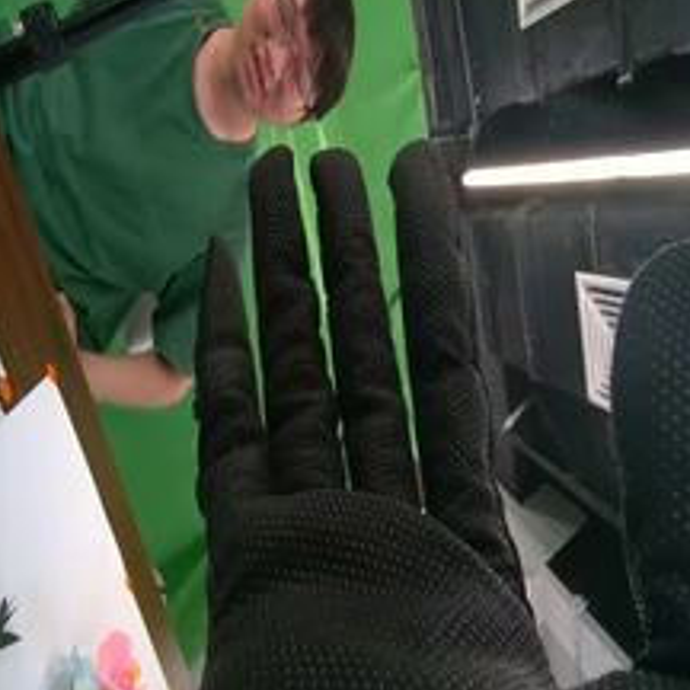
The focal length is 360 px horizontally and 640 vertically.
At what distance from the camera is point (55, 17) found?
1.265 feet

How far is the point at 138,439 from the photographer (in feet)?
4.10

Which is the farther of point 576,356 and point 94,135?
point 576,356

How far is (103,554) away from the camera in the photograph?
1.234 ft

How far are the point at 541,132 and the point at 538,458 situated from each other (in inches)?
57.84

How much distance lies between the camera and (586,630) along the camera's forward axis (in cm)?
239.6

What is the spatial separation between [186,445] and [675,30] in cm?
207.2

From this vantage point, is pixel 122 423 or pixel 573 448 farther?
pixel 573 448

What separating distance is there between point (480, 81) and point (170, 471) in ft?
7.14

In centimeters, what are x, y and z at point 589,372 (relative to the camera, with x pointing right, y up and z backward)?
(137.2, -8.6, -199.9)

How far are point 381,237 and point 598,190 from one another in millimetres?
1169

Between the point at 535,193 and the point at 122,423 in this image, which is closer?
the point at 122,423

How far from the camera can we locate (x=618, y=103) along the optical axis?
66.32 inches

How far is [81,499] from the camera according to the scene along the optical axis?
360 millimetres

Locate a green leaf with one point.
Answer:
(1,627)

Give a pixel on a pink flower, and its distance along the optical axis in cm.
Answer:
(119, 662), 33.7 cm

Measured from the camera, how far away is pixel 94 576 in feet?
1.15

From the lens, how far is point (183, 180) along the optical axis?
2.326 feet

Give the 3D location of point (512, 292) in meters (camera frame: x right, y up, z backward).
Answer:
(1.158, 0.205, -2.470)
